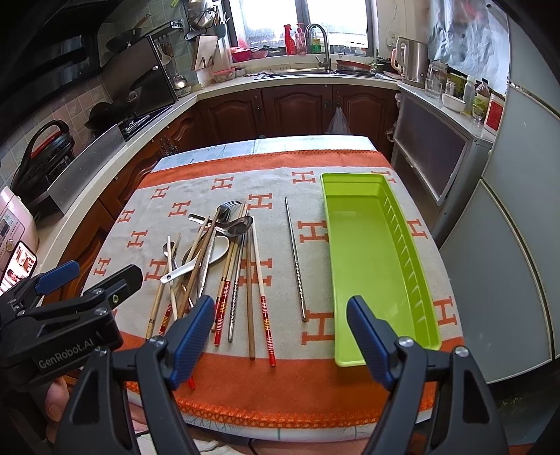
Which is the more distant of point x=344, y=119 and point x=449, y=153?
point x=344, y=119

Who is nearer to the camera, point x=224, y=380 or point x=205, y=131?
point x=224, y=380

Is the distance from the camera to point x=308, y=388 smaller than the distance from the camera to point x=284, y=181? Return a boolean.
True

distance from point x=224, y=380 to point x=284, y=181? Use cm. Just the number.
36.6

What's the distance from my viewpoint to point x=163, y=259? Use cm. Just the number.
33.2

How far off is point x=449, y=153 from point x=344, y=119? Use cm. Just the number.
61.3

